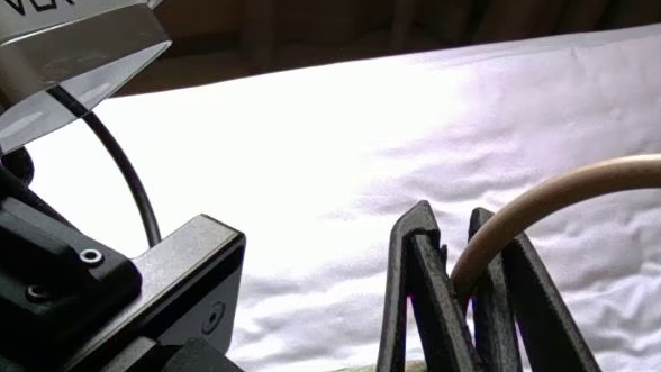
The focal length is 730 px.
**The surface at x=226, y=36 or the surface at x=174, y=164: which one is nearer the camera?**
the surface at x=174, y=164

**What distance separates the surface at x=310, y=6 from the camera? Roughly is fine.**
155 cm

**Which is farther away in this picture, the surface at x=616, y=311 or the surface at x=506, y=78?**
the surface at x=506, y=78

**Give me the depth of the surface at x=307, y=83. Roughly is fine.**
82 cm

